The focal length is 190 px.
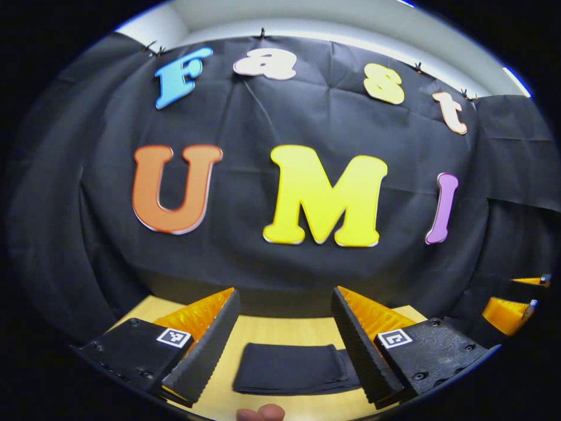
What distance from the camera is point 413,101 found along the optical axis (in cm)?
48.8

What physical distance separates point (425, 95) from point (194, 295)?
126.5 centimetres

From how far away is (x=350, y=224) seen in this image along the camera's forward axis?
0.524 m

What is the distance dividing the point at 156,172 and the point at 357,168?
24.25 inches

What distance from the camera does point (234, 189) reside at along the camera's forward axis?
0.508m

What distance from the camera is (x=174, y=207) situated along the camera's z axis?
1.664 ft

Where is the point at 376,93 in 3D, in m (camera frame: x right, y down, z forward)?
(0.324, -0.467, 0.484)

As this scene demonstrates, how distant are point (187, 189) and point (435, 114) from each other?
0.976m

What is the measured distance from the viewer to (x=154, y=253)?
1.672ft

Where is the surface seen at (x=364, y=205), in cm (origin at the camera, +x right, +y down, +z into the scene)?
(24.8, -1.7, 52.2)

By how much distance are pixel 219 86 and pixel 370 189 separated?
602 mm

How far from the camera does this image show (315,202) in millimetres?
513

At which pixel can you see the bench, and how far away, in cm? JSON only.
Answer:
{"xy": [269, 330], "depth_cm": 55.2}

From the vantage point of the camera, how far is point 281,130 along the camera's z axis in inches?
19.14

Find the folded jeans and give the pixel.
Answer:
[292, 368]

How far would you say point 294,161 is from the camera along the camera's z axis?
499 millimetres
